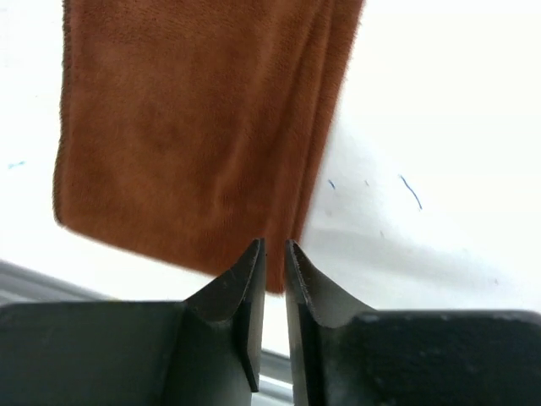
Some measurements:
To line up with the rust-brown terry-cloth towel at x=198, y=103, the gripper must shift left.
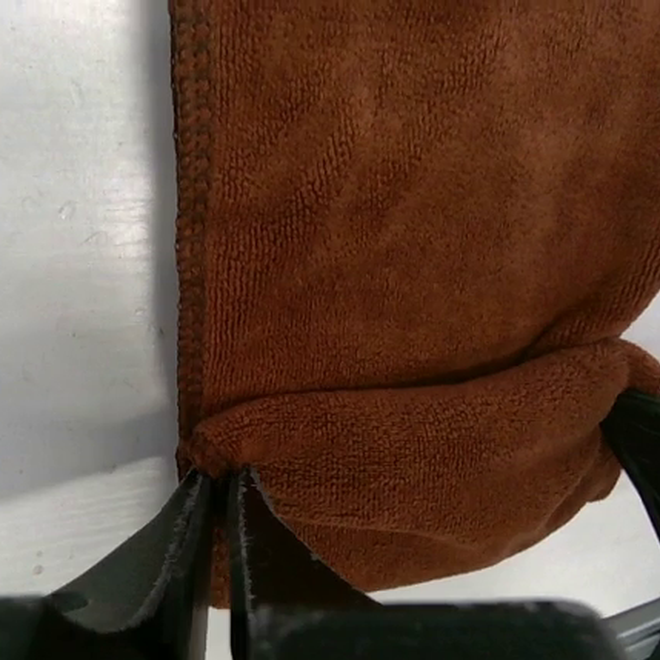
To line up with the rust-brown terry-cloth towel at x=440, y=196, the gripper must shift right.
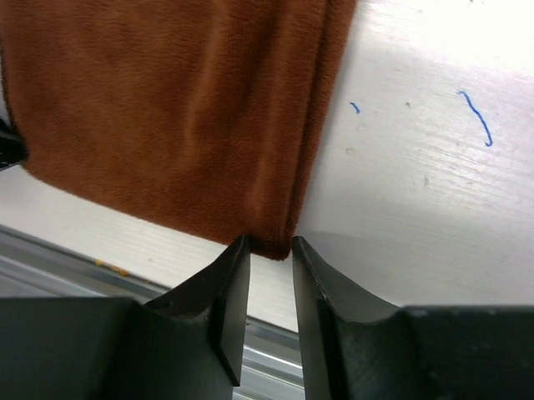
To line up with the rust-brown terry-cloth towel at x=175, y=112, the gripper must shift left.
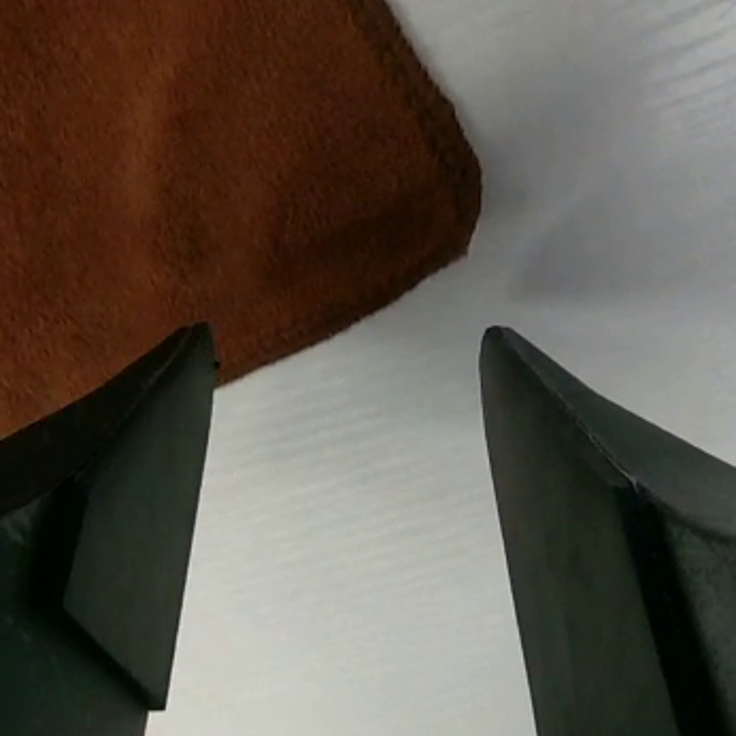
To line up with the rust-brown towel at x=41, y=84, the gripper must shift left.
